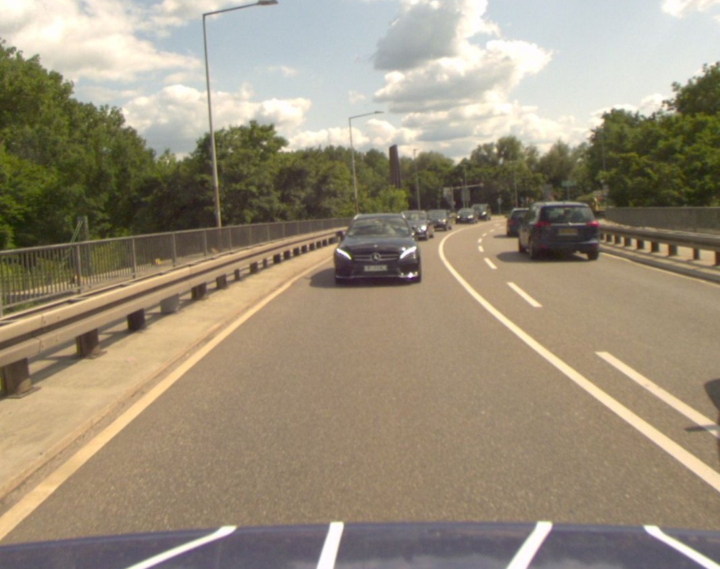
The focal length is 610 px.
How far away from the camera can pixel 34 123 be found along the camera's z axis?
65.5 metres

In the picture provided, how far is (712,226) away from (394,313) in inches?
592

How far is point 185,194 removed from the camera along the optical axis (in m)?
48.0

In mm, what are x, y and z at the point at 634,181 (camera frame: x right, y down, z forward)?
(23477, -8961, 53012)

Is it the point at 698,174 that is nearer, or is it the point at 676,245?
the point at 676,245

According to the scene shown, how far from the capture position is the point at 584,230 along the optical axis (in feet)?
53.0

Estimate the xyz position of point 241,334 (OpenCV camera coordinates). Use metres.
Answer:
(-1.65, 0.67, 8.50)

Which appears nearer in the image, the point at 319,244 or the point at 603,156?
the point at 319,244

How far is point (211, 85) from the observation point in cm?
2053

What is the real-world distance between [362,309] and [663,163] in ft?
164

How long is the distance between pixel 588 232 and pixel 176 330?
11519 millimetres

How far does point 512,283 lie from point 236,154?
31914 mm

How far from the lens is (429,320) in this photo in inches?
368

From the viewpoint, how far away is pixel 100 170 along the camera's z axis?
52344mm

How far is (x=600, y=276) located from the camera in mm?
14375

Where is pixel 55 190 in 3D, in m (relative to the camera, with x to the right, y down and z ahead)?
(-27.26, -8.42, 53.17)

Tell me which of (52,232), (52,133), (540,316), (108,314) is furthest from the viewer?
(52,133)

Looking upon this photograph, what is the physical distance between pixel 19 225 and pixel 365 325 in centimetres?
4909

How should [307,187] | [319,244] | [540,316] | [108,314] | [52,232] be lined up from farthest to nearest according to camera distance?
[52,232] → [307,187] → [319,244] → [540,316] → [108,314]

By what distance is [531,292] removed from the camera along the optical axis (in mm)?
12125

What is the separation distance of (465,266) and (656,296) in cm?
630

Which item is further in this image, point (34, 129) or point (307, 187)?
point (34, 129)

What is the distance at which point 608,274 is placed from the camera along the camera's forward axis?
14.7 metres
